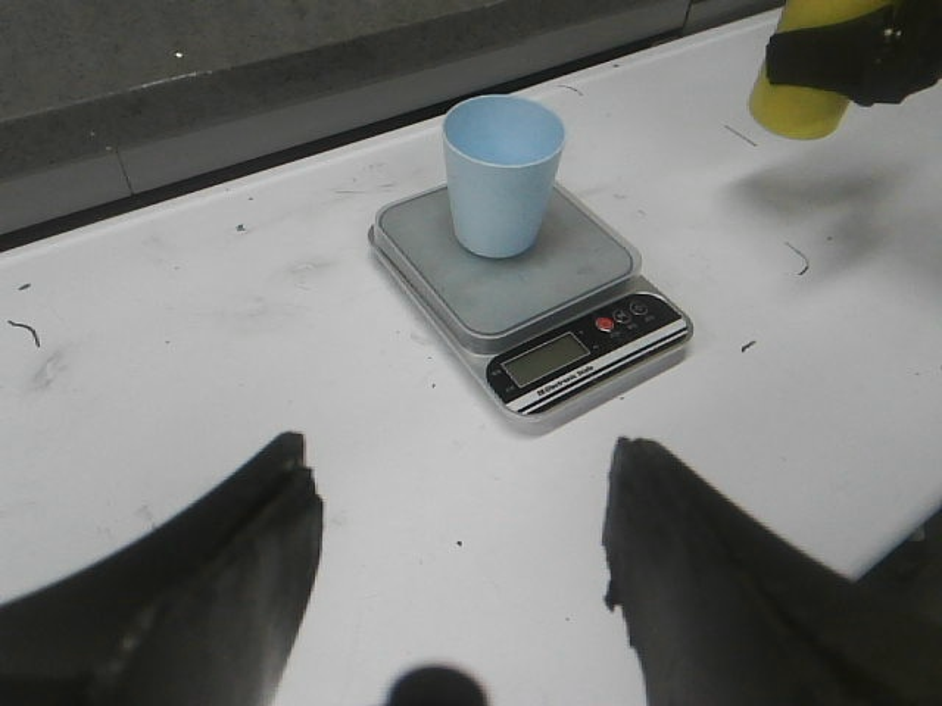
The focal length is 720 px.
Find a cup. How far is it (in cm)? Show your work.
Location: (502, 138)
Opposite edges: (504, 96), (504, 256)
Apparent span = 256 - 96 = 160 px
True span ~ 10.0 cm
Distance = focal length * true span / apparent span = 720 * 10.0 / 160 = 45.0 cm
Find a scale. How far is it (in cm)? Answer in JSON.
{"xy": [557, 327], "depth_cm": 45.8}
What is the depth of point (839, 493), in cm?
41.2
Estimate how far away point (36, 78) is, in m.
0.489
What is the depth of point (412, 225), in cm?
49.5
